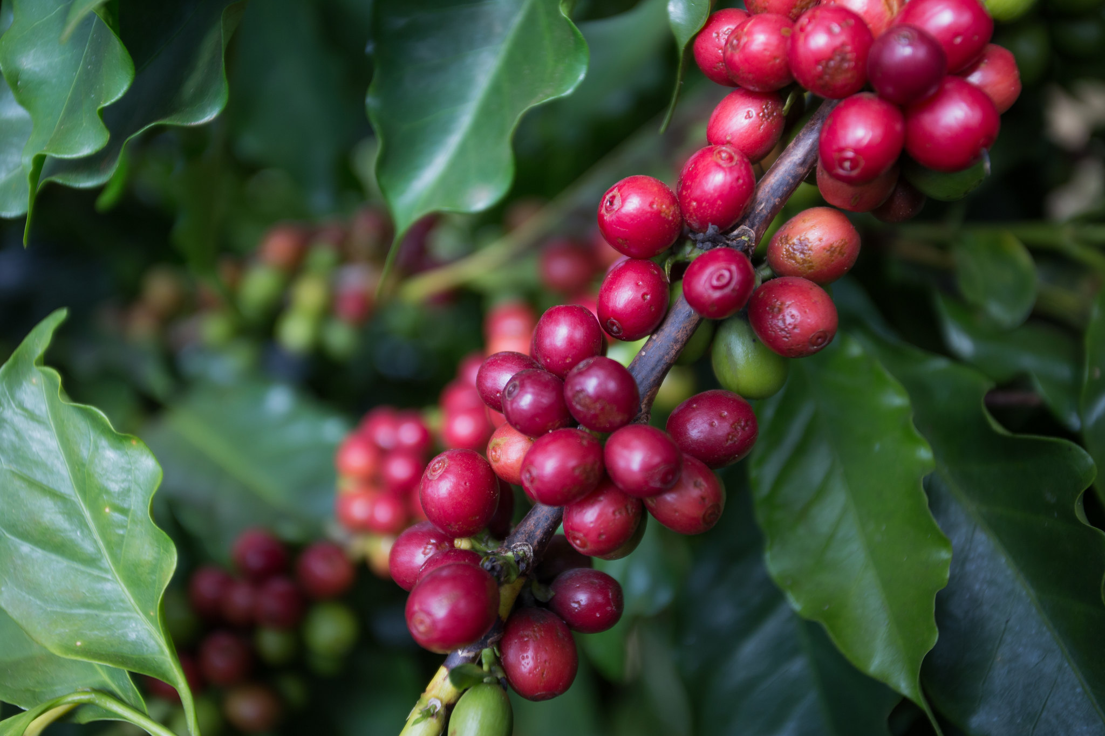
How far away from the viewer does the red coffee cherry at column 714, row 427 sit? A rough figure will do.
14cm
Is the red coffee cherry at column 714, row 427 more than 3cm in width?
No
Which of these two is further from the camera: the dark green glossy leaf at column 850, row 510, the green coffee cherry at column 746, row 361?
The dark green glossy leaf
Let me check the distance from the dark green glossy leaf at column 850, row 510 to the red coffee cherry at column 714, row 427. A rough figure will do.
7cm
